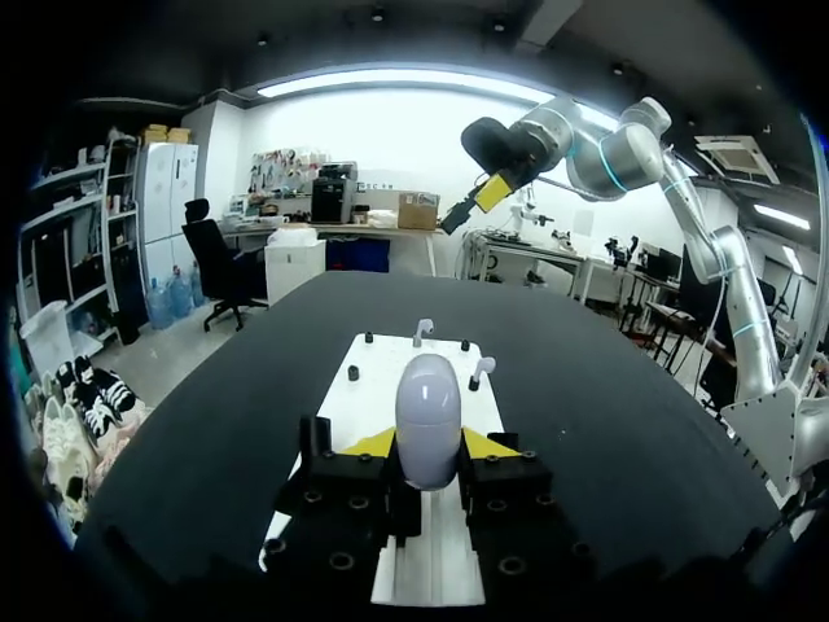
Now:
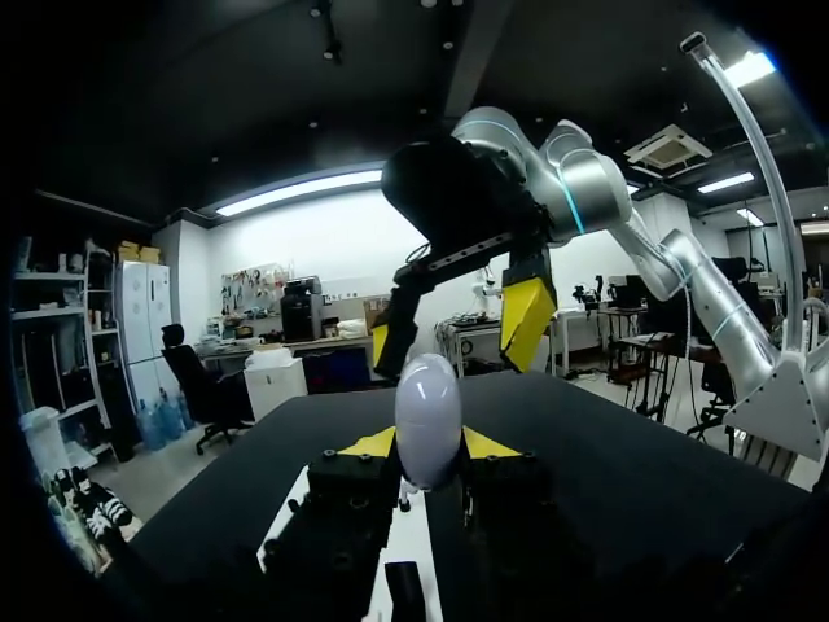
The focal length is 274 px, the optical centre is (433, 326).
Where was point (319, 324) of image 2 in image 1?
[348, 209]
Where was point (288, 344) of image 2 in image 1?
[314, 224]
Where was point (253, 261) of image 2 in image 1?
[289, 142]
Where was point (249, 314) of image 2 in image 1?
[277, 193]
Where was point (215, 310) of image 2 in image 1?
[242, 188]
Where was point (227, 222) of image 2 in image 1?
[267, 103]
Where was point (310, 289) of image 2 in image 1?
[346, 174]
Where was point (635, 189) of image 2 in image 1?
[694, 174]
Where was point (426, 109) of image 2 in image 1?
[503, 27]
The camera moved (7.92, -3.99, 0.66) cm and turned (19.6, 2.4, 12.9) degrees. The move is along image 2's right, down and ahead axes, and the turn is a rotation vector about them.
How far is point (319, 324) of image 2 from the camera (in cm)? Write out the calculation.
Match in image 1: (348, 209)
Lens distortion: too large to triangulate
Estimated depth ≈ 266.1 cm
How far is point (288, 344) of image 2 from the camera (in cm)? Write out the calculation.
Match in image 1: (314, 224)
Lens distortion: too large to triangulate
Estimated depth ≈ 247.3 cm
